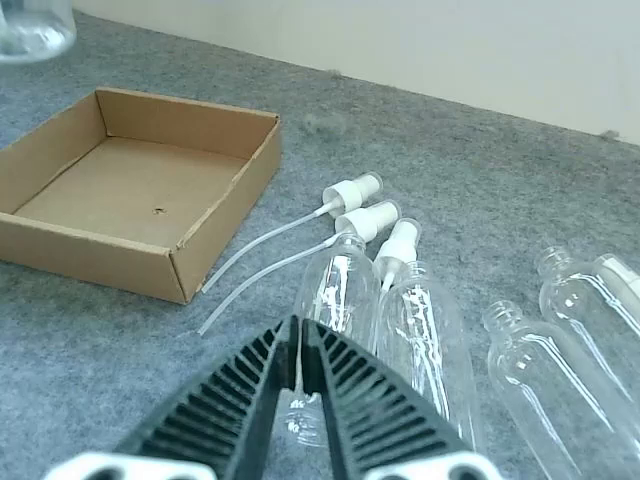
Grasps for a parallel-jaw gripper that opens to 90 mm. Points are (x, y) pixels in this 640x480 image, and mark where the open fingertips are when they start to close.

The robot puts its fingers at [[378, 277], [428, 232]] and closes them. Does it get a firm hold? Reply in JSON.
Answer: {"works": true}

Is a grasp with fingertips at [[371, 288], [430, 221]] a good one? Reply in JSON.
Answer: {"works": true}

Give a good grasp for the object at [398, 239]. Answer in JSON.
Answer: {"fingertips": [[372, 275], [429, 232]]}

